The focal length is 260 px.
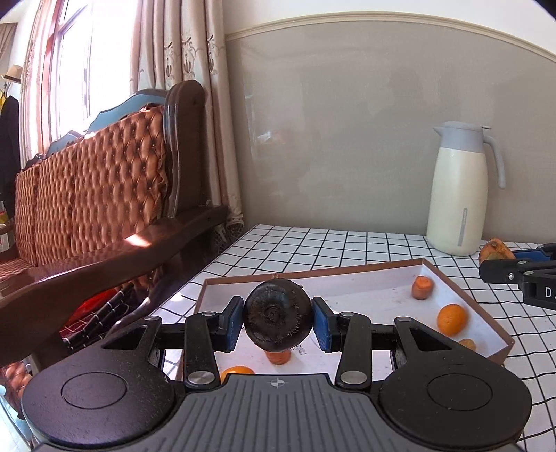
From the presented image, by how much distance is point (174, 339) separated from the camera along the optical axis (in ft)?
0.302

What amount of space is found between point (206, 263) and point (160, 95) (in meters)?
0.479

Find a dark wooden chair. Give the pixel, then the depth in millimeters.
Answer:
(115, 174), 592 millimeters

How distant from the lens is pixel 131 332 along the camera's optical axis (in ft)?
0.265

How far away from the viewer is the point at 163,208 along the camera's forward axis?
22.22 inches

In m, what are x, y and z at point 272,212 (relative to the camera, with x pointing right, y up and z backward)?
(-0.014, 0.077, -0.712)

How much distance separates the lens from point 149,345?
0.240 feet

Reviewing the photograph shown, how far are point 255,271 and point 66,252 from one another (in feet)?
2.573

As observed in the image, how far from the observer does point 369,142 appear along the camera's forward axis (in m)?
0.563

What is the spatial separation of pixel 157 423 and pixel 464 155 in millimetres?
557

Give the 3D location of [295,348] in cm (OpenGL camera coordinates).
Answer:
(1.9, -12.2, -27.6)

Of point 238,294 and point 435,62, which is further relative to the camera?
point 435,62

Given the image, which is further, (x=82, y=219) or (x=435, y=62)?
(x=82, y=219)

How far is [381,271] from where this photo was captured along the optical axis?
36.2cm

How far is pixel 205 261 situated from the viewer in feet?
2.101

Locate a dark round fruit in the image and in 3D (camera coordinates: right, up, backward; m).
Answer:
[277,320], at (0.000, -0.041, -0.131)

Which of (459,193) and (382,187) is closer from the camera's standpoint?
(459,193)

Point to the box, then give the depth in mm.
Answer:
(466,296), 262 mm

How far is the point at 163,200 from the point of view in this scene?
560 millimetres

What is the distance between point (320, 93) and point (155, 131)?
0.410 m
